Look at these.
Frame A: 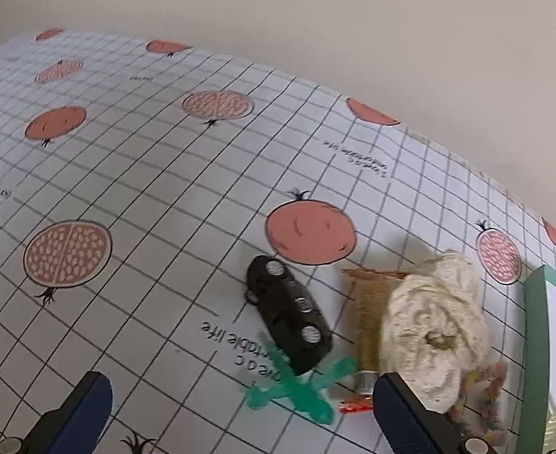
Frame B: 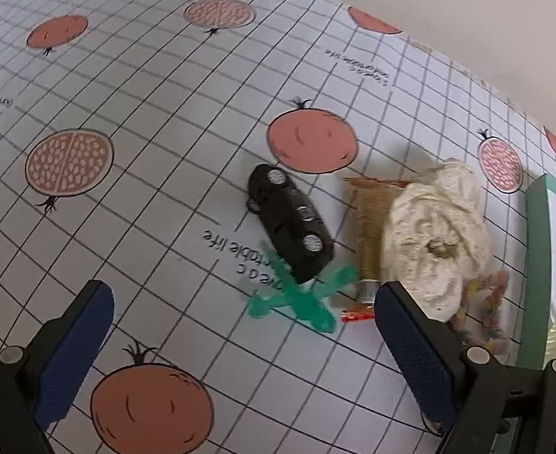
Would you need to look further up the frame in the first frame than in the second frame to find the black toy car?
no
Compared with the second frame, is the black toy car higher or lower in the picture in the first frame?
lower
